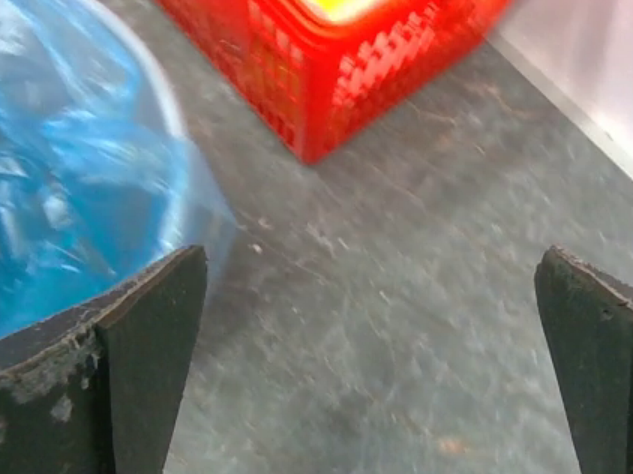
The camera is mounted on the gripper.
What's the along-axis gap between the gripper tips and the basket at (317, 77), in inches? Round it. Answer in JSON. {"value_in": 9}
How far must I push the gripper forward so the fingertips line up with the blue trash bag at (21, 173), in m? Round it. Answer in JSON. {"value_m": 0.14}
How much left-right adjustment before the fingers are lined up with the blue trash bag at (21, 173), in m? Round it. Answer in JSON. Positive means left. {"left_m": 0.20}
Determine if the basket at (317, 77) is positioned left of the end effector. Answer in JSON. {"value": true}
